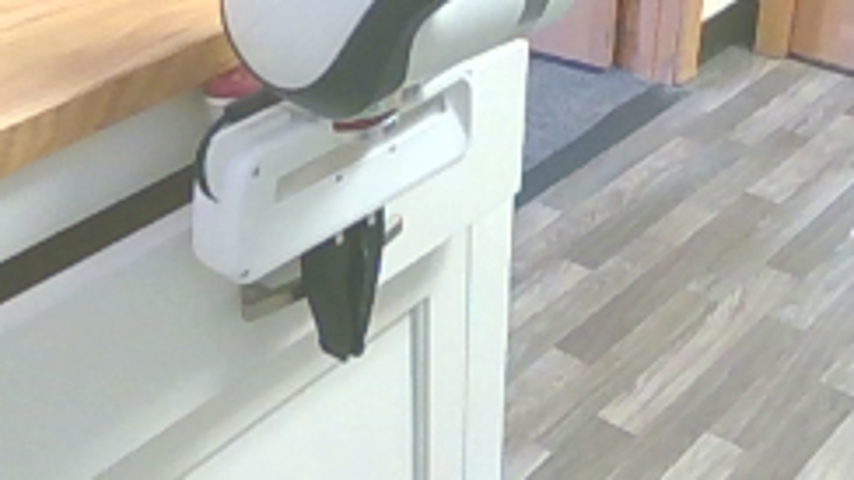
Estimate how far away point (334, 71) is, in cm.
55.3
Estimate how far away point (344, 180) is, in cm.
74.1
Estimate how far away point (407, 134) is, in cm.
77.1
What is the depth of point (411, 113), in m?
0.771
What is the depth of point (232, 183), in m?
0.680
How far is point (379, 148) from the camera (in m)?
0.756
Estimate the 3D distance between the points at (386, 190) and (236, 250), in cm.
11.3
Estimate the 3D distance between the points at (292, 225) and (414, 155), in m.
0.098
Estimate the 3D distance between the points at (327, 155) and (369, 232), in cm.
7.6
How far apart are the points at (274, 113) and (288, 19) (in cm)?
15.7
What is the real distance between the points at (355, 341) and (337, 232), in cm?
8.4
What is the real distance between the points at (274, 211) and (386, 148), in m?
0.086
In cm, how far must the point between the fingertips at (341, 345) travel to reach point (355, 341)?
1.1
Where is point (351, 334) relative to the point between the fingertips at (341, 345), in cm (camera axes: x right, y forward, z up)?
0.6, -1.6, 0.8
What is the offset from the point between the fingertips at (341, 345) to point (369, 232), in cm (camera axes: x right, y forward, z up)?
1.6, -3.5, 6.9
